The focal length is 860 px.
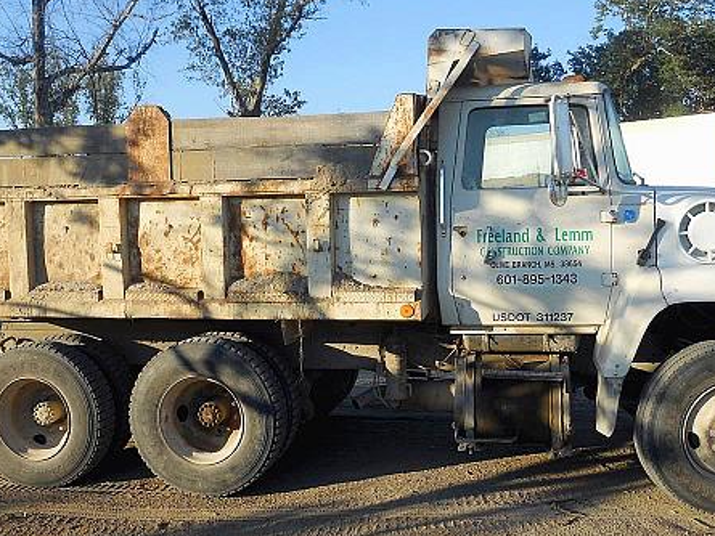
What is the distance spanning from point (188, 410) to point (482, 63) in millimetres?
3388

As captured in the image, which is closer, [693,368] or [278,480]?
[693,368]

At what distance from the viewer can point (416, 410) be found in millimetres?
6561

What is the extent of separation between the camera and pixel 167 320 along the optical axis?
21.9ft

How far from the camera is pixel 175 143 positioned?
20.9 ft

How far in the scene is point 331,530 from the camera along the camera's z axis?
18.3ft

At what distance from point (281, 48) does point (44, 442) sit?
15861 mm

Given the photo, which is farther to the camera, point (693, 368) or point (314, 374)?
point (314, 374)

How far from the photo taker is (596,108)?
6020 millimetres

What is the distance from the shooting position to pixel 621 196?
233 inches

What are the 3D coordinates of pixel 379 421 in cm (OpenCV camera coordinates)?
(22, 151, 848)

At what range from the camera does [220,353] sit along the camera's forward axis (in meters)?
6.20

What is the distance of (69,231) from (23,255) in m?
0.40

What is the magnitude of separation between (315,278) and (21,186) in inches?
97.0

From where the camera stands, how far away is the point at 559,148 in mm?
5799

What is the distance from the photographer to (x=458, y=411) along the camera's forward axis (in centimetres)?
607

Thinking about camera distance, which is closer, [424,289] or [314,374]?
[424,289]

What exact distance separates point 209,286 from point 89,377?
120cm

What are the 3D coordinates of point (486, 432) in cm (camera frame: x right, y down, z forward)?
(91, 116, 608)

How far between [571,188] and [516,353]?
4.17 feet

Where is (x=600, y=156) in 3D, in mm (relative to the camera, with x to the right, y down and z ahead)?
(1697, -782, 5964)
